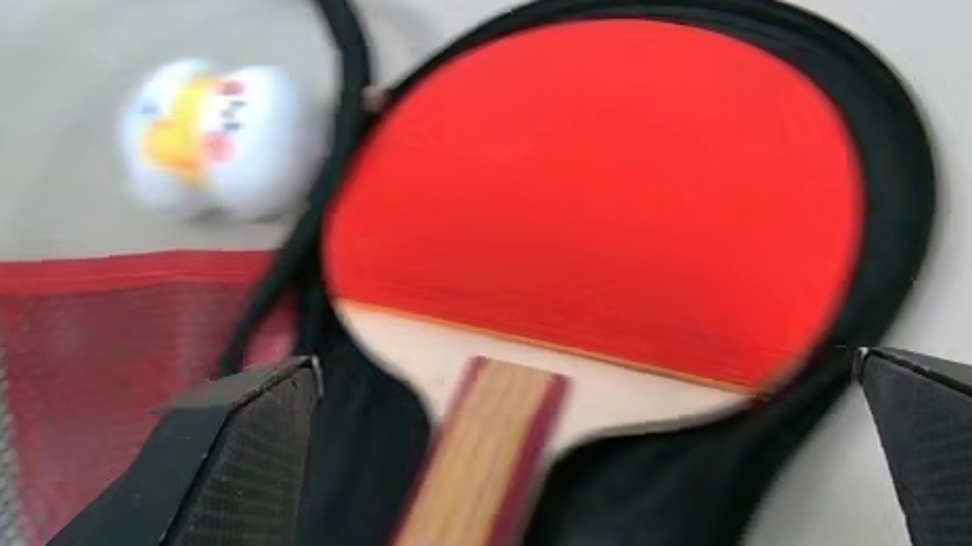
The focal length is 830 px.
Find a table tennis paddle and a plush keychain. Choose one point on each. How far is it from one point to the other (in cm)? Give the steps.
Table tennis paddle: at (591, 273), depth ≈ 23.4 cm
Plush keychain: at (214, 141), depth ≈ 26.2 cm
Difference across the image ≈ 12.4 cm
Depth difference = 26.2 − 23.4 = 2.8 cm
Distance = √(difference across the image² + depth difference²) = √(12.4² + 2.8²) = 12.7 cm
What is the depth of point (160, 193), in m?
0.27
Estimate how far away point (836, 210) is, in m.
0.23
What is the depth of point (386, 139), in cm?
27.3
